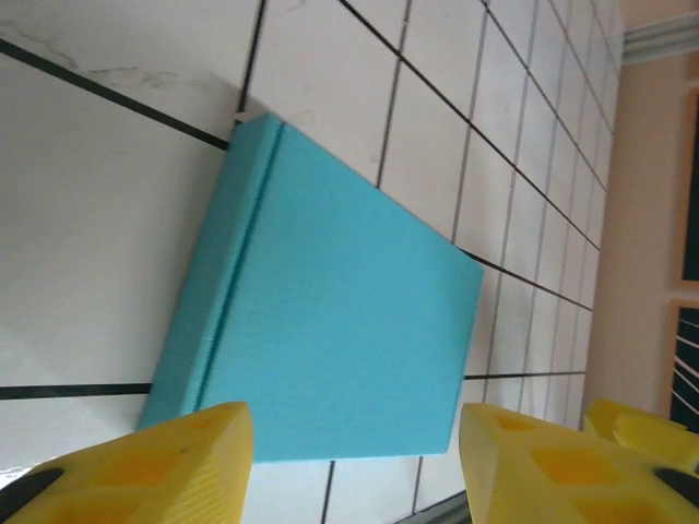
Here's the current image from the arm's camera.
Before I do anything, I need to know how wide the folded blue paper box is. I need it in cm. Answer: I'd say 12.9 cm.
At what distance from the camera does the folded blue paper box appear? I need it in cm. Answer: The depth is 19.2 cm.
